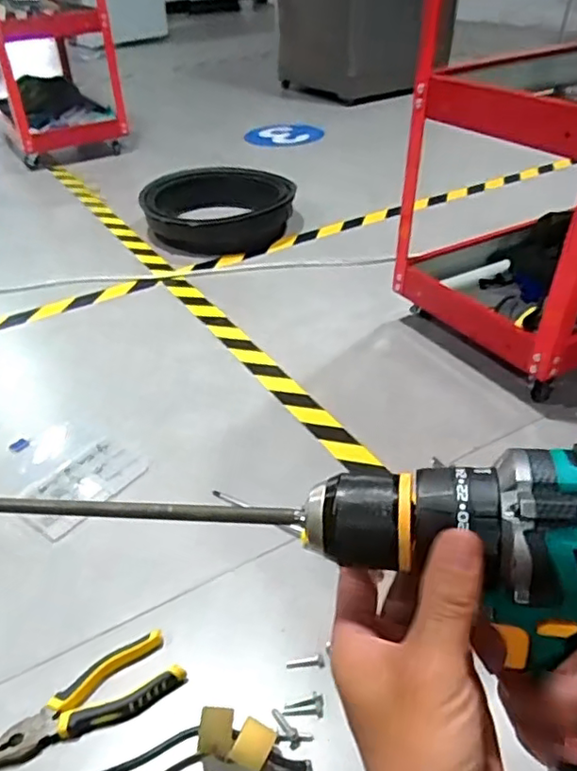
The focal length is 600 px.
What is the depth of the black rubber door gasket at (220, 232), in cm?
152.8
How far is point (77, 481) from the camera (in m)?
0.869
